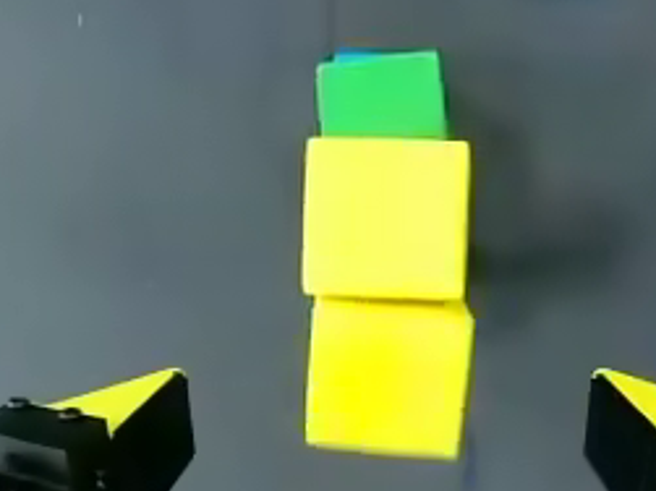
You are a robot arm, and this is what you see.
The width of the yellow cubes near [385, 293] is 3cm.
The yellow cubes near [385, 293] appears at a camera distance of 10cm.
